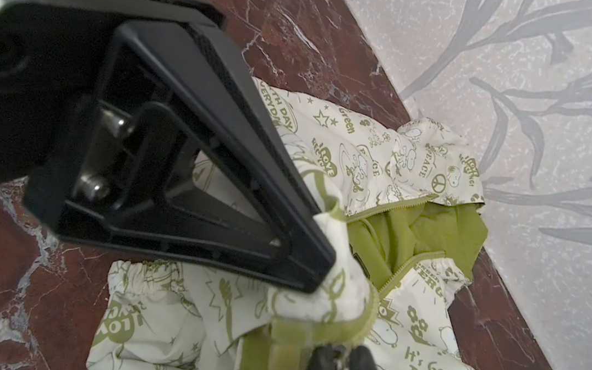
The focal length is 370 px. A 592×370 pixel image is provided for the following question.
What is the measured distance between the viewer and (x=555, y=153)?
57.4cm

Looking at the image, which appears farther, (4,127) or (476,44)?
(476,44)

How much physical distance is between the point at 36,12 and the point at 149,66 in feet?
0.077

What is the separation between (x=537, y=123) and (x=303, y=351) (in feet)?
2.099

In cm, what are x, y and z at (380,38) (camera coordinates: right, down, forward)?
(18.7, -30.1, 77.4)

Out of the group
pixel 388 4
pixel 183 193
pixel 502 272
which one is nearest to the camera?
pixel 183 193

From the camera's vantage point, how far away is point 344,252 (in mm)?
113

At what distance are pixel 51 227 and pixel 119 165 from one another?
2.5 centimetres

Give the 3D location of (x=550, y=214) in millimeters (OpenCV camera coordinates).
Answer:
(440, 48, 600)

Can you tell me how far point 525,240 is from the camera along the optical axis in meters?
0.640

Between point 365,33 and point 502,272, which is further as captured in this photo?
point 365,33

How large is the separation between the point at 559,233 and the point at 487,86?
26.9 cm

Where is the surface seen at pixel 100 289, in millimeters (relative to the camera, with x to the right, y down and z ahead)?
(-156, 78, 333)

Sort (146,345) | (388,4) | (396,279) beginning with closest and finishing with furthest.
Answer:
(146,345)
(396,279)
(388,4)

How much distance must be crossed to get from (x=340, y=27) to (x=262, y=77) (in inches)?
10.65

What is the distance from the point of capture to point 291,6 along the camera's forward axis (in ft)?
2.149

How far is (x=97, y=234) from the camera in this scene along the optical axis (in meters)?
0.119

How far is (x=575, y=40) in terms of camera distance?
51.7 cm

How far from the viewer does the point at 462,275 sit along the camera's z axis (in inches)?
21.26

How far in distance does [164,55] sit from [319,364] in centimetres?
7.8

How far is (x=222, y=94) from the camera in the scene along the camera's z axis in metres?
0.104

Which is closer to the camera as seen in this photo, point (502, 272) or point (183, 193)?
point (183, 193)

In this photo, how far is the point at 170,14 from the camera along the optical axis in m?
0.108
